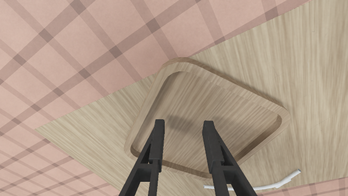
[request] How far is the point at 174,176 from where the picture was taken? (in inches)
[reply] Around 9.0 in
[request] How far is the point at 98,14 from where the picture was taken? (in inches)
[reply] Around 4.3 in
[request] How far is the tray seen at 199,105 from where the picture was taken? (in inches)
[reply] Around 5.9 in
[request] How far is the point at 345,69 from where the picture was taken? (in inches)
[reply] Around 5.1 in
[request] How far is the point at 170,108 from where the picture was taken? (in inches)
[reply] Around 6.0 in
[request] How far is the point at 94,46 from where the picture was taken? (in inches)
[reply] Around 4.9 in
